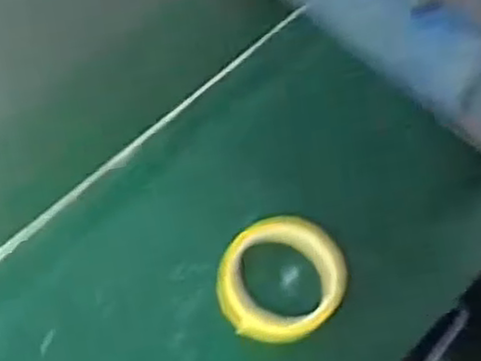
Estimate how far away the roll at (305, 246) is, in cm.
55.2
